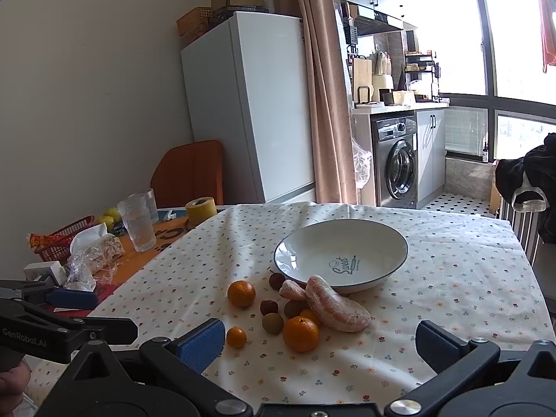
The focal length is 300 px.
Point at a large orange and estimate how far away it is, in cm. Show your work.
Position in the image: (300, 334)
Opposite edges: (282, 334), (320, 334)
Size in the image = 320 - 282 = 38 px
Real size: about 4.3 cm
Distance = focal length * real size / size in the image = 300 * 4.3 / 38 = 33.9 cm
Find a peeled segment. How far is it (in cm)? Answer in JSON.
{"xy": [336, 309], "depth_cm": 34.5}
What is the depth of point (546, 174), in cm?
91.4
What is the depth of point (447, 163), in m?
2.686
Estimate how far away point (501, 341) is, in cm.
29.4
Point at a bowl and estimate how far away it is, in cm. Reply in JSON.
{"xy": [384, 246], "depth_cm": 48.5}
